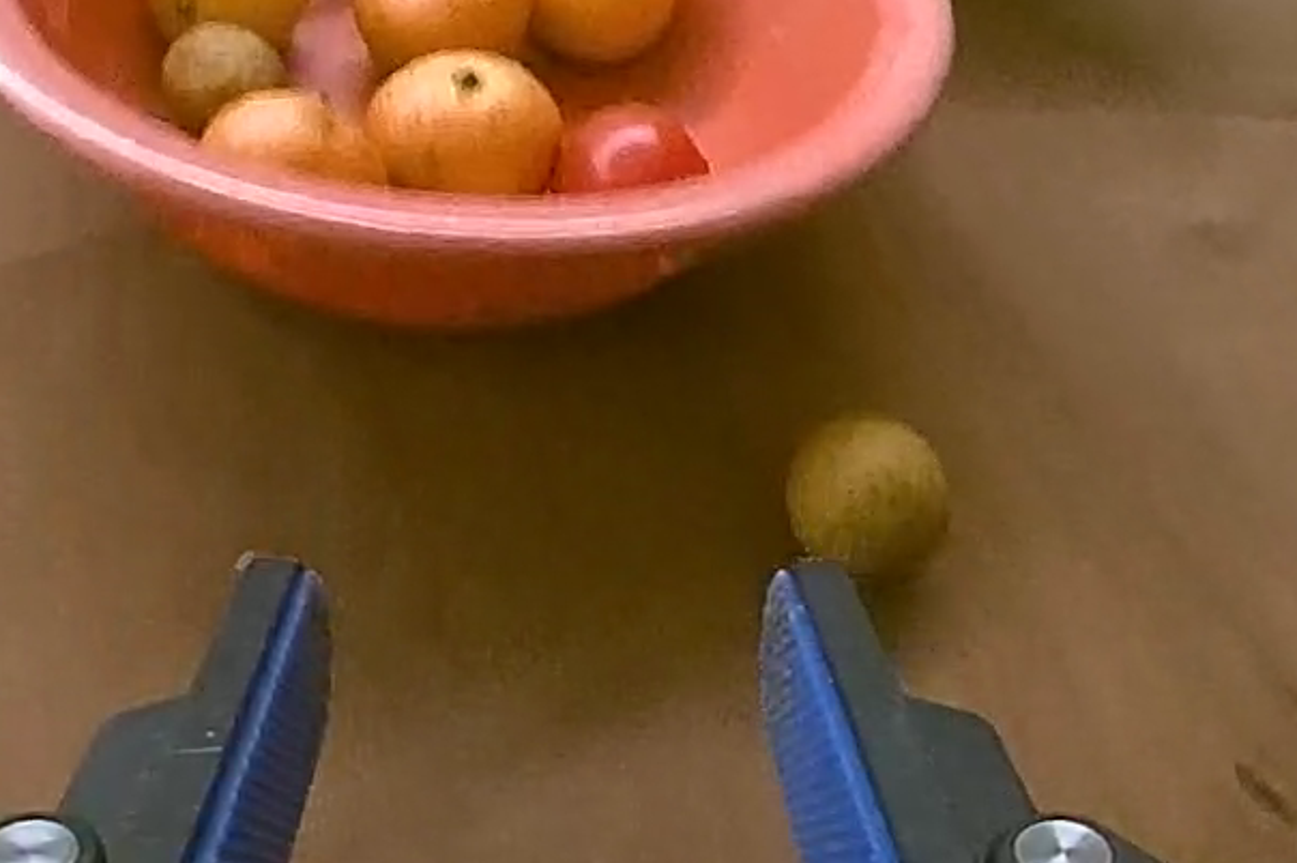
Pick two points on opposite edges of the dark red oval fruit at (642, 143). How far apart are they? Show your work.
Actual size ≈ 2.7 cm
Opposite edges: (560, 156), (689, 137)
Size in the image = sqrt((689 - 560)^2 + (156 - 137)^2) = 130 px
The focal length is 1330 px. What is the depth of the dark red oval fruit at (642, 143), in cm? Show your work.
Depth = focal length * actual size / size in the image = 1330 * 2.7 / 130 = 27.6 cm
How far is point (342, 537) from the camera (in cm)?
23.5
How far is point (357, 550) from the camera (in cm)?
23.3
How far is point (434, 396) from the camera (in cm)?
26.3
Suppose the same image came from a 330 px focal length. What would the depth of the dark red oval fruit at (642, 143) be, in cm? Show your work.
Depth = focal length * actual size / size in the image = 330 * 2.7 / 130 = 6.9 cm
